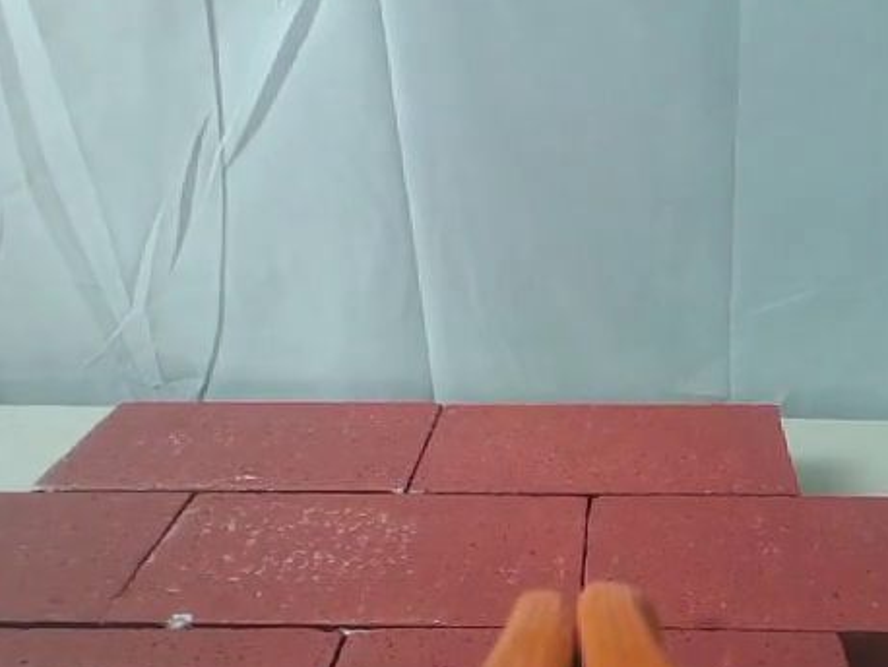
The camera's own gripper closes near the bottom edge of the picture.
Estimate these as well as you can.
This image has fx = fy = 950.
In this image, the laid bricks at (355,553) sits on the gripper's left.
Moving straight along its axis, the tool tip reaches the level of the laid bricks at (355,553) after 36.7 cm.
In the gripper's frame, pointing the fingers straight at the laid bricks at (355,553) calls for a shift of 12.2 cm to the left and 19.0 cm down.
